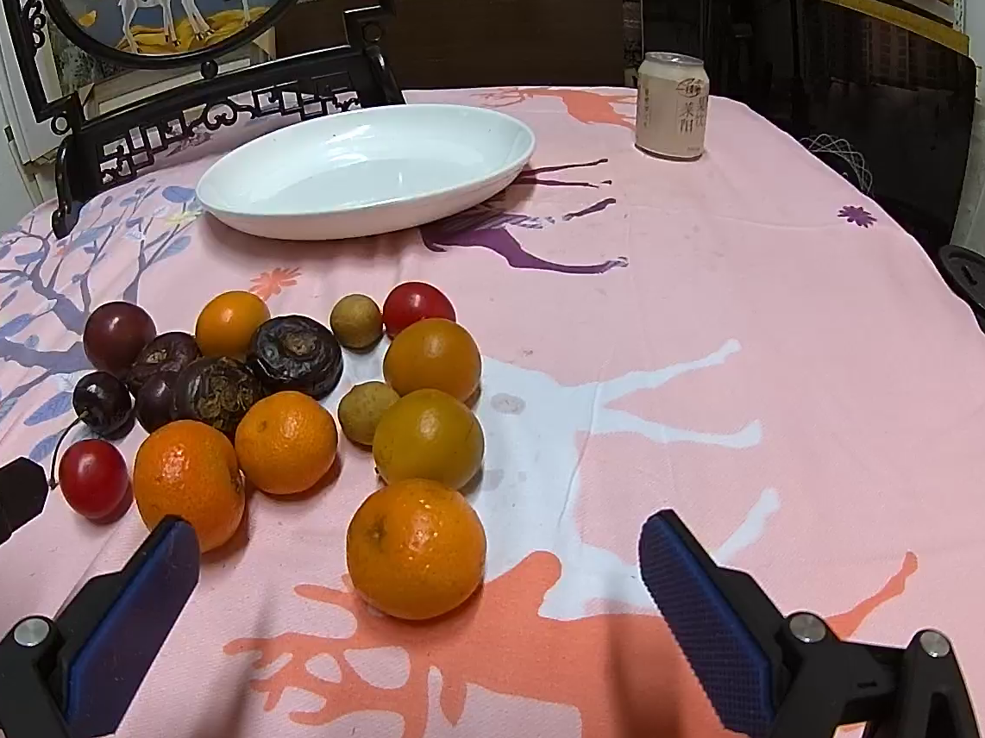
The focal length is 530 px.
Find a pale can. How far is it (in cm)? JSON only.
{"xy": [671, 81], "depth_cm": 35.8}
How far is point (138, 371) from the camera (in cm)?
22.7
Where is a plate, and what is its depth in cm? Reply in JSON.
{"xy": [374, 171], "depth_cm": 41.2}
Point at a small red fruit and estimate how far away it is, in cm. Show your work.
Pixel: (408, 303)
Opposite edges: (382, 314), (446, 296)
Size in pixels = sqrt((446 - 382)**2 + (314 - 296)**2) = 66 px
Real size ~ 3.0 cm
Distance from the camera = focal length * real size / size in pixels = 530 * 3.0 / 66 = 24.1 cm
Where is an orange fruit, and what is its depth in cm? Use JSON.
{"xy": [417, 544], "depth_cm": 13.4}
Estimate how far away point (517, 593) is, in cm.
15.1
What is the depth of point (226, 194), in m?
0.383
